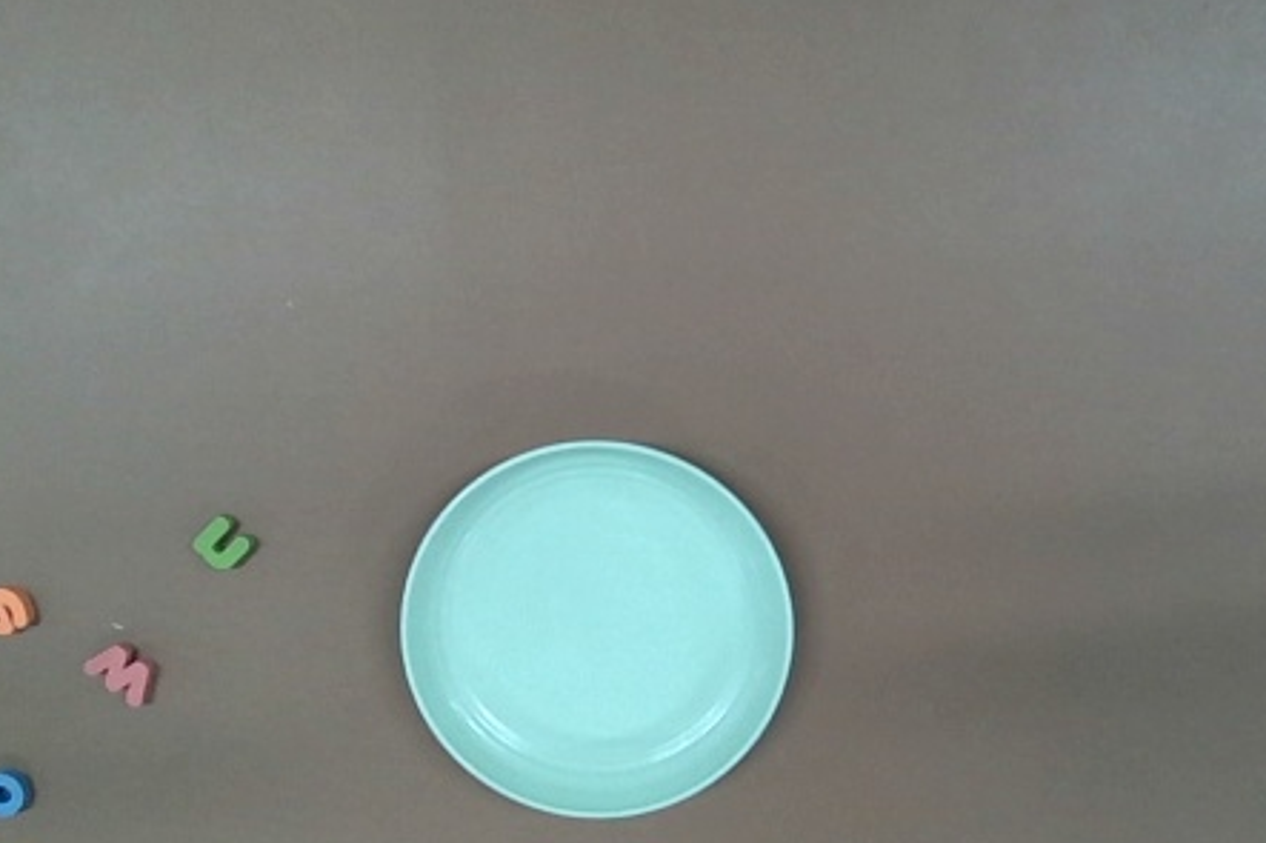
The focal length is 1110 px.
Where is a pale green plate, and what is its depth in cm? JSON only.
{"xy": [595, 632], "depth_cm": 58.0}
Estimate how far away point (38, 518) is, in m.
0.58
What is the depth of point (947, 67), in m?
0.54
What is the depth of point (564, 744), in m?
0.59
